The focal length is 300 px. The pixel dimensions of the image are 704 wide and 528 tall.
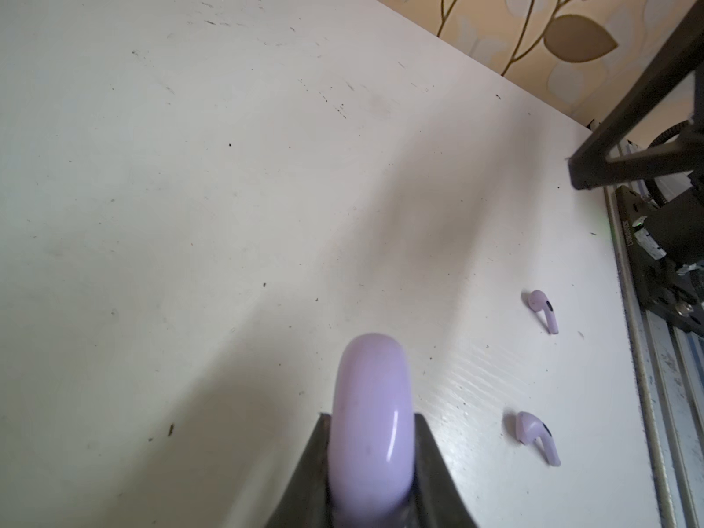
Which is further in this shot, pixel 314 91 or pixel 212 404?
pixel 314 91

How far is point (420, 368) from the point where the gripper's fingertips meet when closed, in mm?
92

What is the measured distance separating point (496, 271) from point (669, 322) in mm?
189

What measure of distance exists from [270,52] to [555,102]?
1.699 feet

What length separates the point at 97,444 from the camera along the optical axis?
127 millimetres

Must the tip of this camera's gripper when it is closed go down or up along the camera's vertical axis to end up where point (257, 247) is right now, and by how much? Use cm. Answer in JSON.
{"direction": "up", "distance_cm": 6.0}

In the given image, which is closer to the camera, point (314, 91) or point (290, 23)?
point (314, 91)

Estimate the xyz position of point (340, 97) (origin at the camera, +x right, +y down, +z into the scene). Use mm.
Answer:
(-11, -165, 312)

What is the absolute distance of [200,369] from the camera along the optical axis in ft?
0.49

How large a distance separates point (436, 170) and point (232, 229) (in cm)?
19.8

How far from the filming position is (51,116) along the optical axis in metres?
0.21

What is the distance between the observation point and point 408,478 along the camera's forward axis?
0.07 m

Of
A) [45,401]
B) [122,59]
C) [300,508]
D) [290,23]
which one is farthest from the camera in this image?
[290,23]

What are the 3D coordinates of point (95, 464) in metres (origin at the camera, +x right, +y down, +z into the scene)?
(-0.101, 0.074, 0.124)

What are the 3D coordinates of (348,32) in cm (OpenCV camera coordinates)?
(-0.3, -29.4, 40.1)

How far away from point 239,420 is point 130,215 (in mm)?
130

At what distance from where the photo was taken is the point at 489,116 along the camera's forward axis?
0.39 m

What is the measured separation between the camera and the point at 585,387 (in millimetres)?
202

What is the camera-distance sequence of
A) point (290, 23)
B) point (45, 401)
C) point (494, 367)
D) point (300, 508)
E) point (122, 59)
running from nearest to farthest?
point (300, 508), point (45, 401), point (494, 367), point (122, 59), point (290, 23)

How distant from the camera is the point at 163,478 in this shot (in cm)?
12.6

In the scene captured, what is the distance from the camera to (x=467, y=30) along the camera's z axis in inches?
20.66

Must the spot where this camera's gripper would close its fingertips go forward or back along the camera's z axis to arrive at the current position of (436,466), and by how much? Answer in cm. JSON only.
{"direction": "back", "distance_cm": 2.4}

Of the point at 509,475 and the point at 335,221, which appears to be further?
the point at 335,221

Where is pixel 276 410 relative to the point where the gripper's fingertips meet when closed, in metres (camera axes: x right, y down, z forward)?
(-0.042, 0.017, 0.054)

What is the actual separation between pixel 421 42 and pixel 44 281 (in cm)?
52.2

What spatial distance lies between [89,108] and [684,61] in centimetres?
32.8

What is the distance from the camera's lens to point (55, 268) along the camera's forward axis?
0.16m
